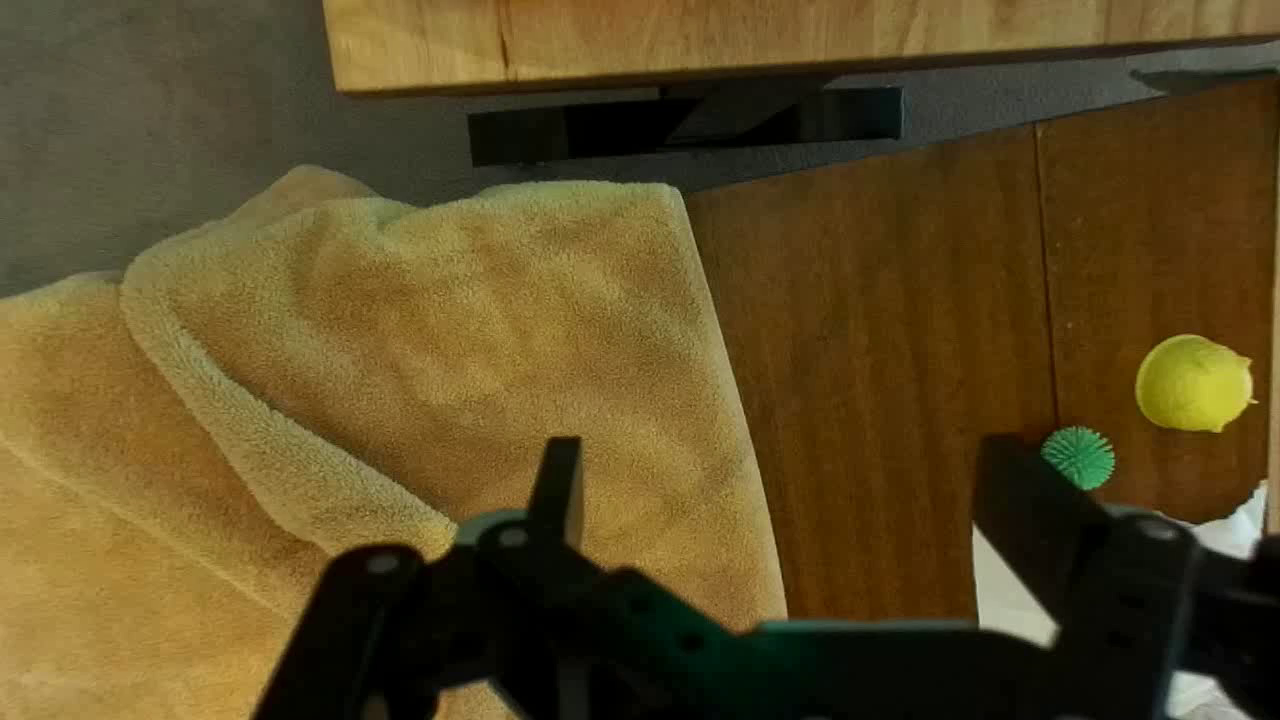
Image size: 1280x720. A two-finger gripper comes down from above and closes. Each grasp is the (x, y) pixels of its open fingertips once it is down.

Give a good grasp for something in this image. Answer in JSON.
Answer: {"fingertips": [[1056, 475], [1102, 420]]}

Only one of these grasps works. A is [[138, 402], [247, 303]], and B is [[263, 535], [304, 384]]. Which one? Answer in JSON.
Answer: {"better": "B", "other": "off_balance"}

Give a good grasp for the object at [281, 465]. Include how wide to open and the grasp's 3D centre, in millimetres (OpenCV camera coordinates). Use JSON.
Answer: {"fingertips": [[235, 486], [319, 402]], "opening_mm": 66, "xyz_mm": [-202, 44, 403]}

